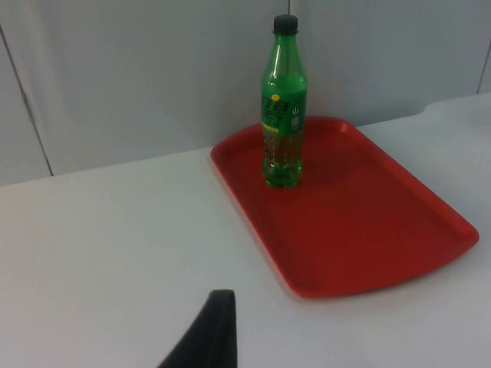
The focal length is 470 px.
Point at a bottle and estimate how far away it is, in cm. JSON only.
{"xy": [284, 78], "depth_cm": 57.8}
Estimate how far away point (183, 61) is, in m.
0.67
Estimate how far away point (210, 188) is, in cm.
69.0
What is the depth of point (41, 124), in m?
0.66
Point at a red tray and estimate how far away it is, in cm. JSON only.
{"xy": [360, 226], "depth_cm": 61.5}
